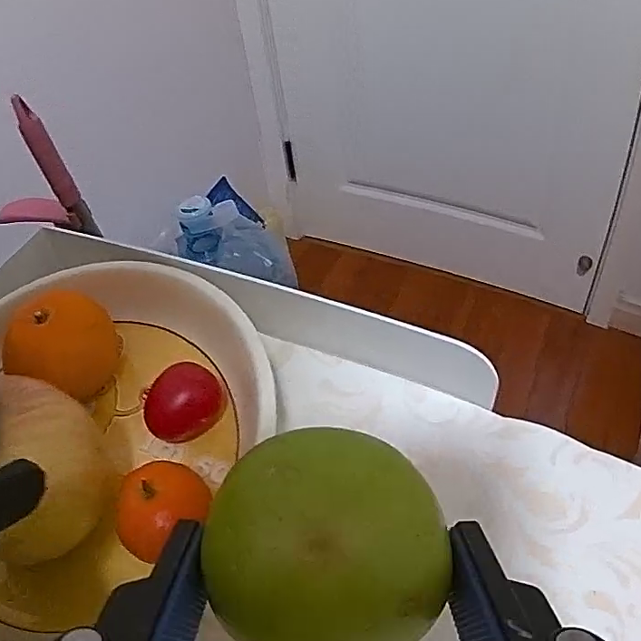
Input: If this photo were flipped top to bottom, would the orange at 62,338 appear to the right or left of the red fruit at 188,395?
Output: Left
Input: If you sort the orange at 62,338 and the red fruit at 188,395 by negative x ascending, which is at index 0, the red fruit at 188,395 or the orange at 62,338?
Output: The red fruit
